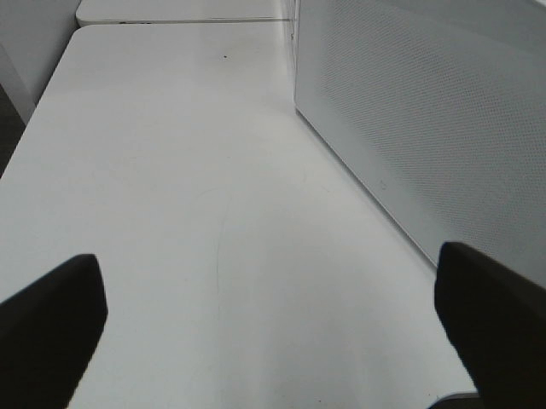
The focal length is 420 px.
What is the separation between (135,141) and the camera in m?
0.517

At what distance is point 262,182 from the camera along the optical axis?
18.69 inches

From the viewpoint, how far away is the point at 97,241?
42.3 centimetres

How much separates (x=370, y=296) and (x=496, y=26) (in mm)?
241

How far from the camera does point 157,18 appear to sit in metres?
0.703

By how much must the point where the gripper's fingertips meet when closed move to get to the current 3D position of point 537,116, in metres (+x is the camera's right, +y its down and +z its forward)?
(0.157, -0.073, 0.130)

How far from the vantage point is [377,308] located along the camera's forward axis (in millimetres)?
379

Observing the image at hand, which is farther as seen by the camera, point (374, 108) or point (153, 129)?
point (153, 129)

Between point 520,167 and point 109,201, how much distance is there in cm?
38.2

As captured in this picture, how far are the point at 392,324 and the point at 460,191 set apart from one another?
0.130m

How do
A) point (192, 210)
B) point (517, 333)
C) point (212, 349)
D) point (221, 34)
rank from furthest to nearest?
point (221, 34)
point (192, 210)
point (212, 349)
point (517, 333)

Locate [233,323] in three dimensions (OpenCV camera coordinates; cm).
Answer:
(-3.3, 12.0, 36.9)

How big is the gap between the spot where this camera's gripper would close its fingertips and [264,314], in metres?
0.267

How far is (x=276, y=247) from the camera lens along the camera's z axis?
419 mm

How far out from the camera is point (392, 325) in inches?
14.54

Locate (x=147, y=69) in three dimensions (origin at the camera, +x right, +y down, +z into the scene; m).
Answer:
(-0.180, -0.169, 0.614)

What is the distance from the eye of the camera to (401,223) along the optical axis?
42.8cm

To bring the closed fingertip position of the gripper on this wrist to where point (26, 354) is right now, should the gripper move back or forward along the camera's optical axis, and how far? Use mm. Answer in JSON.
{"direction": "back", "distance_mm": 35}

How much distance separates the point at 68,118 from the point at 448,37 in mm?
457

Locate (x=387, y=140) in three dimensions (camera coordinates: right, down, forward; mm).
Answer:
(108, -43, 392)

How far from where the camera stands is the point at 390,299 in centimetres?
38.5

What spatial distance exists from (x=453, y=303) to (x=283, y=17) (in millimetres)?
674

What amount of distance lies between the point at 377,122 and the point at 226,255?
19.3 cm

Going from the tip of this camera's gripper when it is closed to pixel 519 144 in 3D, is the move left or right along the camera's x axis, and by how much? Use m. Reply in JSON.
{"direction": "right", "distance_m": 0.157}

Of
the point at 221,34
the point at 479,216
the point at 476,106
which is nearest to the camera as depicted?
the point at 476,106

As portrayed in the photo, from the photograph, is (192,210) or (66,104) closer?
(192,210)

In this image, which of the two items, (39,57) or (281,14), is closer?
(39,57)
